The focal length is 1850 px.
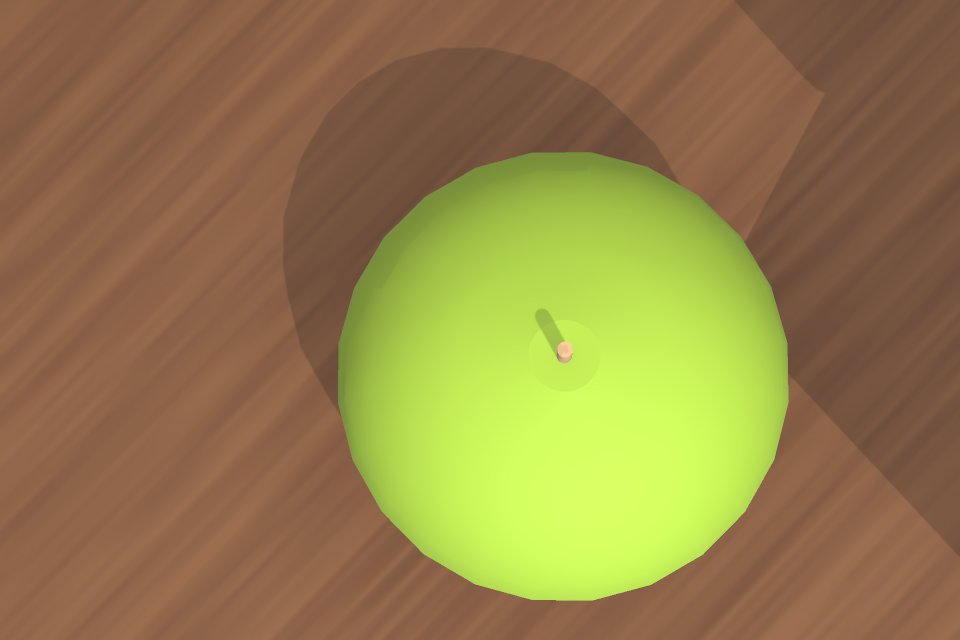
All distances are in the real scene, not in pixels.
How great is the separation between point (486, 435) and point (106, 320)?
0.368ft

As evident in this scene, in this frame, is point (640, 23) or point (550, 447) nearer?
point (550, 447)

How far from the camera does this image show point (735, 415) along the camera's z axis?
310 mm

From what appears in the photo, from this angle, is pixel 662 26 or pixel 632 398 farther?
pixel 662 26

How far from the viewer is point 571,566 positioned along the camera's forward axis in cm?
31.3

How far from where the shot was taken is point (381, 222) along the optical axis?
0.382 metres

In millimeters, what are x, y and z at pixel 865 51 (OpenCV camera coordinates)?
(80, -56, 382)

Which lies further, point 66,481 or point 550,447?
point 66,481

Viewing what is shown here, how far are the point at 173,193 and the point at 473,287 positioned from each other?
4.01 inches

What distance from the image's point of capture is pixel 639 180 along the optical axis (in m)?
0.321

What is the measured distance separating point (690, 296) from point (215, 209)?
0.119 metres

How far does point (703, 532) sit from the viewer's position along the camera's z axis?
0.318m

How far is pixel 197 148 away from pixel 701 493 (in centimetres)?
13.8

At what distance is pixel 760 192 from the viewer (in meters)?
0.380

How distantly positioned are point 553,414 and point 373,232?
9.3cm

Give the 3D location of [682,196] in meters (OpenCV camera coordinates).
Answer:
(0.036, -0.022, 0.324)

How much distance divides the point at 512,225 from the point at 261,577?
10.6 cm

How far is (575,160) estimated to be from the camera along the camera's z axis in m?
0.325

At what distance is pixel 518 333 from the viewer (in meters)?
0.302

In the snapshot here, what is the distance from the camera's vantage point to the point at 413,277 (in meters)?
0.314

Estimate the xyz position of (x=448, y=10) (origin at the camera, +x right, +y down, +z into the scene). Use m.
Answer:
(-0.007, -0.065, 0.386)
